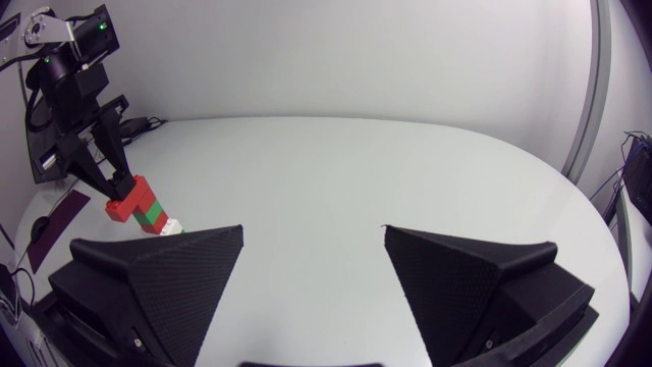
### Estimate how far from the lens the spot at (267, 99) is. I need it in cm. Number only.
73.8

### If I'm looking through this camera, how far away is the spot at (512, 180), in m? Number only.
0.383

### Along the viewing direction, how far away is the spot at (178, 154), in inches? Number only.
23.9

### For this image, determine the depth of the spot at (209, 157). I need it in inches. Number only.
22.4

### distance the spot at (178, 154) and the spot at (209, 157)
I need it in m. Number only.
0.134

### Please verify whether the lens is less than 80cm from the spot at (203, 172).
yes

